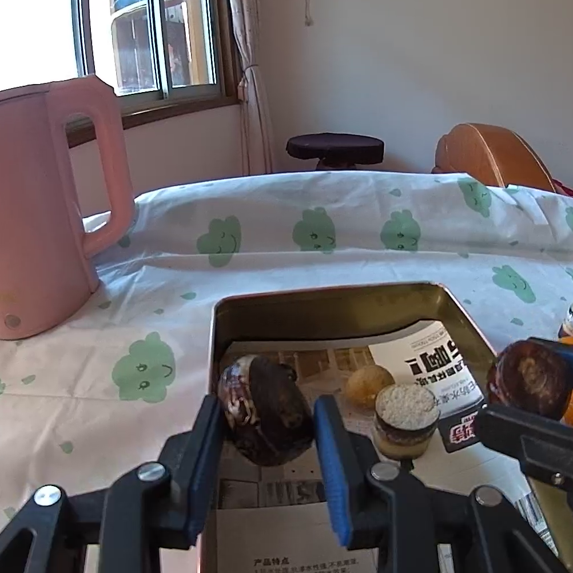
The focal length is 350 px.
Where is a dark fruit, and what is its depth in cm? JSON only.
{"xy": [267, 412], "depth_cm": 10.4}
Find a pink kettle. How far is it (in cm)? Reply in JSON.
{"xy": [22, 245], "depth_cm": 23.2}
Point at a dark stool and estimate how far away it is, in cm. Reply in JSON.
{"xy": [337, 149], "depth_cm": 177.6}
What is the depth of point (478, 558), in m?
0.048
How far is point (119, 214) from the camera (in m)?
0.289
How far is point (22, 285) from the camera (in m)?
0.243
